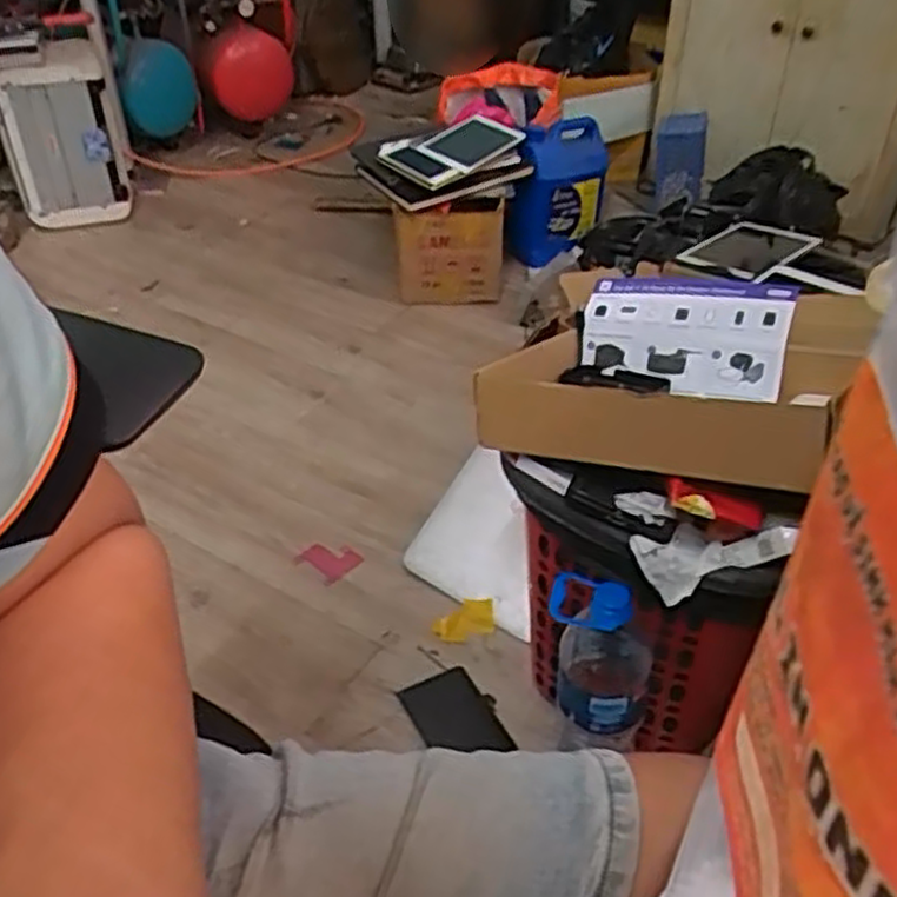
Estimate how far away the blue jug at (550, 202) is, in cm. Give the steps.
Edge pixels: (573, 117), (537, 269)
Physical span ≈ 32.5 cm
Span in pixels = √((573 − 537)² + (269 − 117)²) = 156 px
Focal length ≈ 870 px
Depth = focal length × physical span / span in pixels = 870 × 32.5 / 156 = 181.2 cm
